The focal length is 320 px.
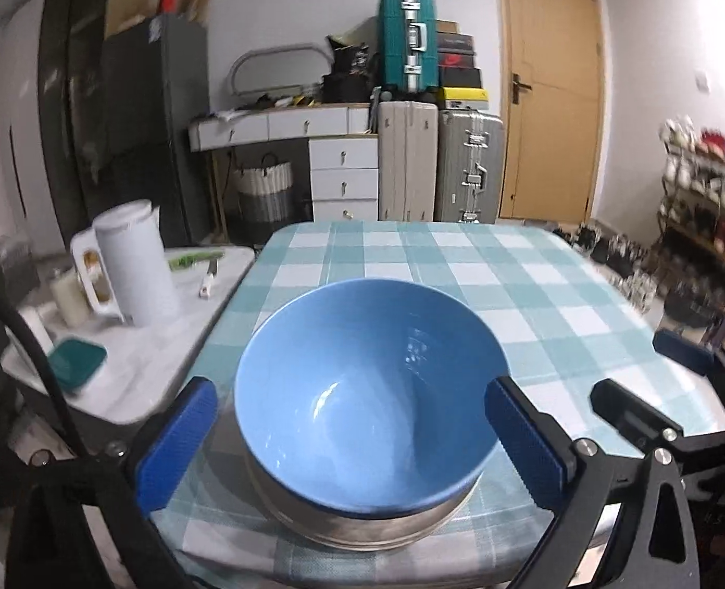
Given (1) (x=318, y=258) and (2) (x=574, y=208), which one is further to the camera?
(2) (x=574, y=208)

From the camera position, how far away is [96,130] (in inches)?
49.07

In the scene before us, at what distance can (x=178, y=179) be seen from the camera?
146.2 cm

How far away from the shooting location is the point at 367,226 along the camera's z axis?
0.720 metres

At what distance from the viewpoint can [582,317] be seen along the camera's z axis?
41.6 cm

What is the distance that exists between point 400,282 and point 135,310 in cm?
54.1

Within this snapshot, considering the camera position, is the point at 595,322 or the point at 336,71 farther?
the point at 336,71

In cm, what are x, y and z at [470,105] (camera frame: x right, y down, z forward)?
(58.3, -100.0, 142.3)

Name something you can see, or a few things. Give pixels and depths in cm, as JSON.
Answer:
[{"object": "side counter", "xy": [156, 356], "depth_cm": 46.3}, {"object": "white kettle", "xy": [132, 263], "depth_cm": 47.2}]

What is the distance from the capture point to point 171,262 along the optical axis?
28.02 inches

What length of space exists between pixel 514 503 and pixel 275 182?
165.9cm

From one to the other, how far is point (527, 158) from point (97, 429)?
2517 mm

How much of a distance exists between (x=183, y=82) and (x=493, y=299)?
1891 millimetres

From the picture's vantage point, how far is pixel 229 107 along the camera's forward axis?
5.513 feet

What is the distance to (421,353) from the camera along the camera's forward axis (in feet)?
0.814

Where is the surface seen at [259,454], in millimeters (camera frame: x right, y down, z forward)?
(-53, 84, 147)

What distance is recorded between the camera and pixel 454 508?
18.8 centimetres

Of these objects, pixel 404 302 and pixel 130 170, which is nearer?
pixel 404 302
